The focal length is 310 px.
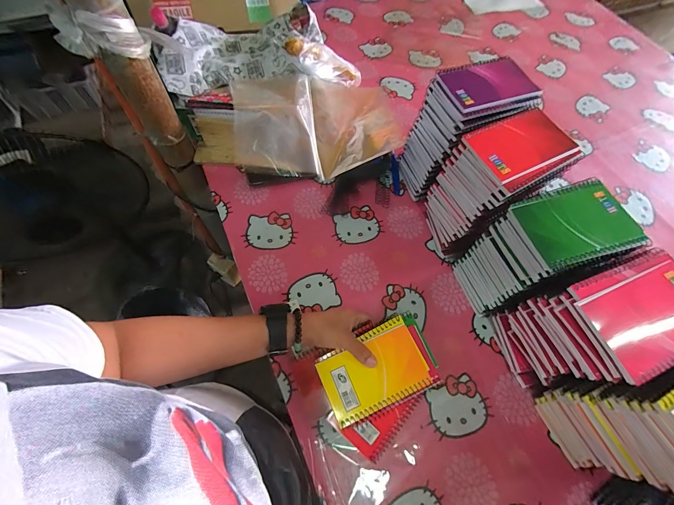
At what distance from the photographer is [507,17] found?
86.9 cm

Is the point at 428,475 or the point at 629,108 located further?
the point at 629,108

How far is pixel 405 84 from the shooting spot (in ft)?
2.394

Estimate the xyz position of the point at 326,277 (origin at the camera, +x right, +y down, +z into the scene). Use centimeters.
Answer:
(-1.7, 4.1, 51.7)

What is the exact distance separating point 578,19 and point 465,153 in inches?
34.43

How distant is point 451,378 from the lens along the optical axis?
1.488 ft

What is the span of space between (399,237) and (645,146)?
1.964ft

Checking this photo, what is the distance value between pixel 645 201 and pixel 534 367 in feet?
1.516

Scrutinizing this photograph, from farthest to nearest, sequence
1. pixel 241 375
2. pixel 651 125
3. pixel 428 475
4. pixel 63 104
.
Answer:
1. pixel 63 104
2. pixel 651 125
3. pixel 241 375
4. pixel 428 475

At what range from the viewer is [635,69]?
79.1cm

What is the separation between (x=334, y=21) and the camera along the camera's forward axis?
2.803 feet

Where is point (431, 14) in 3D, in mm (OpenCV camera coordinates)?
(264, -664, 871)

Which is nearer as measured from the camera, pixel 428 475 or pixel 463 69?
pixel 428 475

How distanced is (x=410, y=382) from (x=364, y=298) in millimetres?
147

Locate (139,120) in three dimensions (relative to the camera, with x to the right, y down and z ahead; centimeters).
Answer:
(-32.9, -22.0, 52.1)

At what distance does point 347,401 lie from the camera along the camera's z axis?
15.46 inches

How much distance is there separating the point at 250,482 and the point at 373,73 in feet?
2.649

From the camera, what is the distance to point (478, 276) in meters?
0.474

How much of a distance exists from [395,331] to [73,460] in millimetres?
343

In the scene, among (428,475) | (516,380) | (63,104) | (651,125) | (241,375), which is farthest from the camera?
(63,104)

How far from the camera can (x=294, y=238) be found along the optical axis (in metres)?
0.545

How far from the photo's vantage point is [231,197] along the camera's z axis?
0.573 m

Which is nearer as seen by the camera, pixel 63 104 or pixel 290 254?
pixel 290 254
